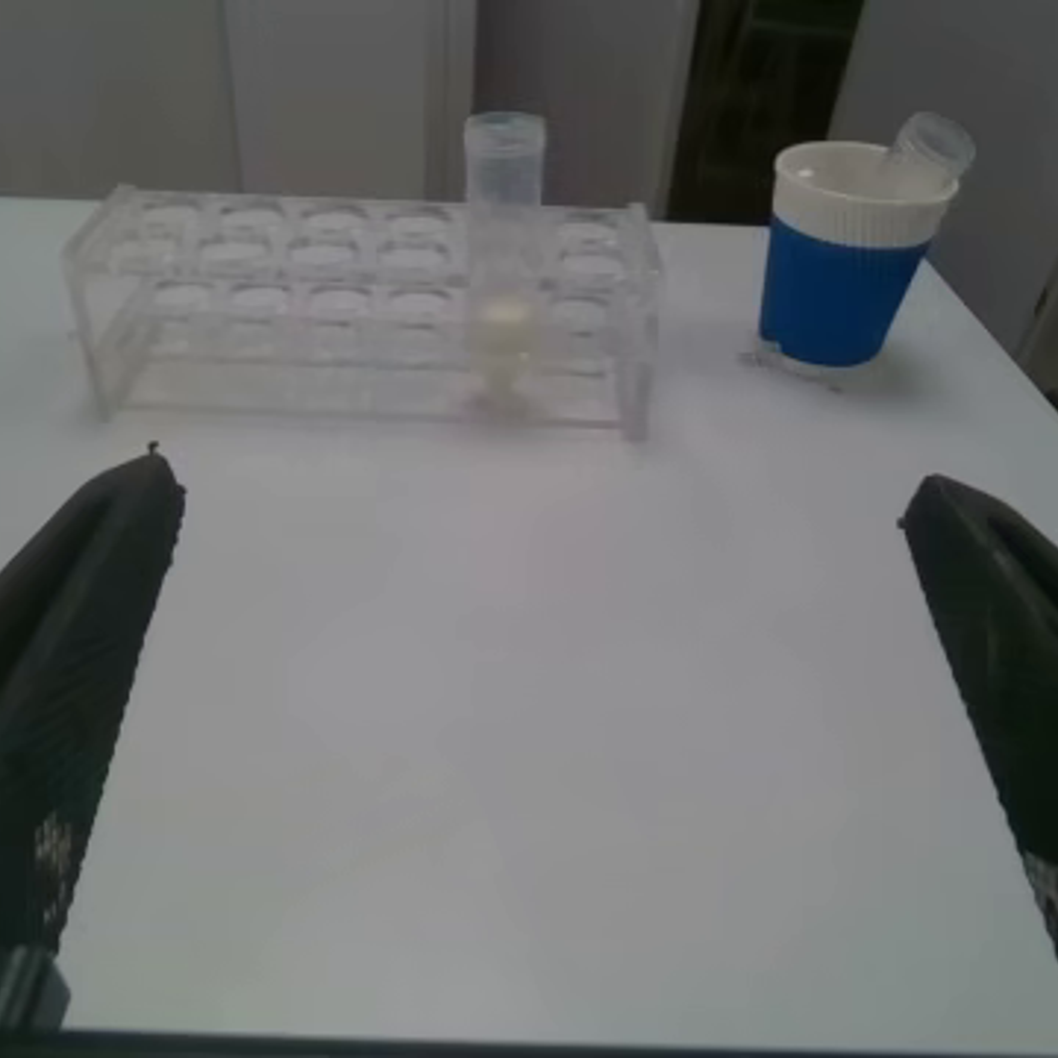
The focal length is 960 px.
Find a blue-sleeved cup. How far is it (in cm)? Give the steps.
Location: (859, 216)
Edge pixels: (846, 369), (870, 144)
Span in pixels = √((870 − 846)² + (369 − 144)²) = 226 px
Real span ≈ 10.3 cm
Distance = focal length × real span / span in pixels = 960 × 10.3 / 226 = 43.8 cm
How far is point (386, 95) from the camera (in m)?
1.071
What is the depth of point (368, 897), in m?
0.248
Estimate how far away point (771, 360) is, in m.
0.468
